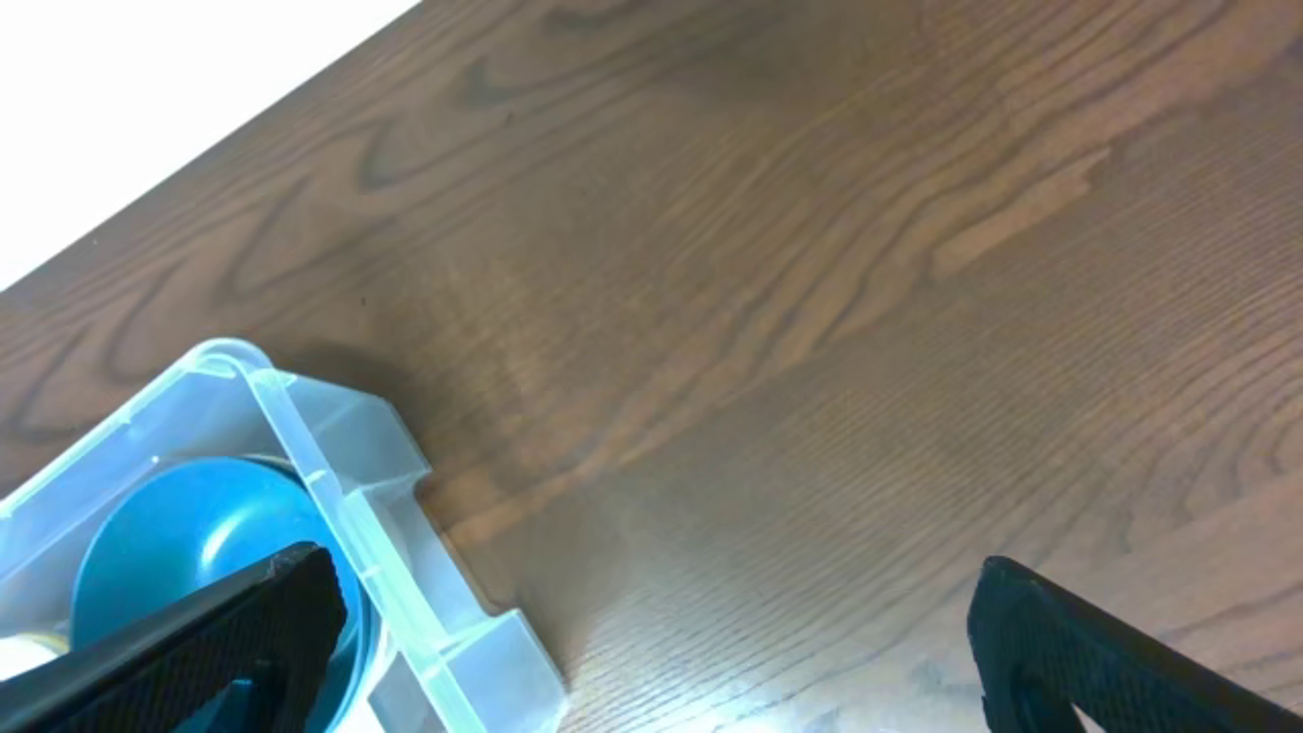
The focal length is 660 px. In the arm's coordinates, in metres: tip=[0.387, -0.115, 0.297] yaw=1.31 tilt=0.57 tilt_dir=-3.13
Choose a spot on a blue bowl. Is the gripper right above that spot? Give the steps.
Blue bowl: at (218, 512)
Spot straight below the gripper: (738, 482)
Gap right in the image ≈ -0.305 m
Gap up in the image ≈ -0.018 m
Image right, in the arm's axes = (cos(yaw), sin(yaw)) = (cos(1.31), sin(1.31)) = (0.258, 0.966)
Image up, in the arm's axes = (-sin(yaw), cos(yaw)) = (-0.966, 0.258)
Move = gap right × image right + gap up × image up = -0.305 × (0.258, 0.966) + (-0.018) × (-0.966, 0.258) = (-0.061, -0.299) m
Goal = tip + move = (0.387, -0.115) + (-0.061, -0.299) = (0.326, -0.414) m
Length of the move = √((-0.061)² + (-0.299)²) = 0.305 m
Lined up (within 0.02 m)? 0.305 ≥ 0.02, so no
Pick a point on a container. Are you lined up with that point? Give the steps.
Container: at (224, 406)
Spot straight below the gripper: (738, 482)
Gap right in the image ≈ -0.267 m
Gap up in the image ≈ 0.043 m
Image right, in the arm's axes = (cos(yaw), sin(yaw)) = (cos(1.31), sin(1.31)) = (0.258, 0.966)
Image up, in the arm's axes = (-sin(yaw), cos(yaw)) = (-0.966, 0.258)
Move = gap right × image right + gap up × image up = -0.267 × (0.258, 0.966) + 0.043 × (-0.966, 0.258) = (-0.110, -0.247) m
Goal = tip + move = (0.387, -0.115) + (-0.110, -0.247) = (0.277, -0.362) m
Length of the move = √((-0.110)² + (-0.247)²) = 0.270 m
Lined up (within 0.02 m)? 0.270 ≥ 0.02, so no
